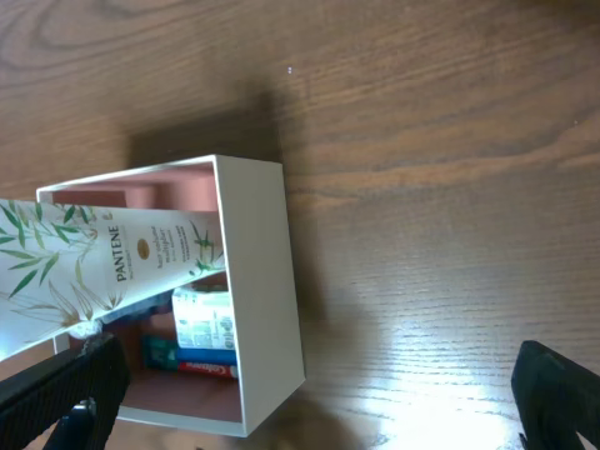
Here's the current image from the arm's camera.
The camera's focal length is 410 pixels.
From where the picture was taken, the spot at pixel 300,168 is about 34 cm away.
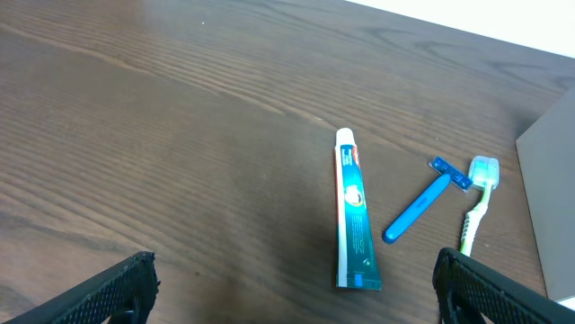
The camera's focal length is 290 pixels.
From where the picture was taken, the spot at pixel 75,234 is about 21 cm away.
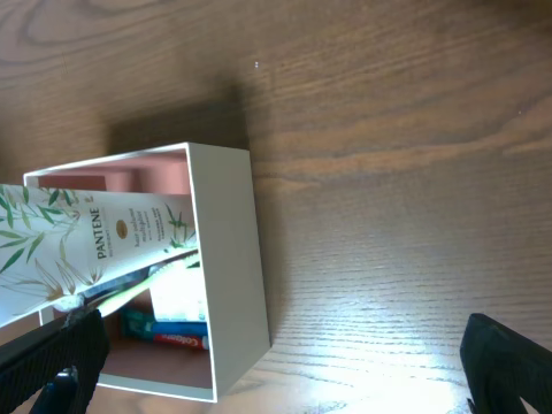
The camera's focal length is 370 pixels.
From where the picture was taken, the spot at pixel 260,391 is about 36 cm away.
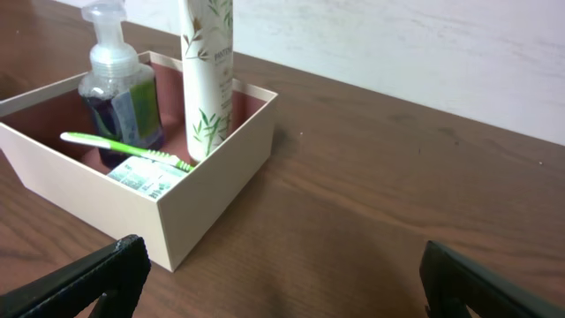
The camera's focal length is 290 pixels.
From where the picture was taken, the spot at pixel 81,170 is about 21 cm away.
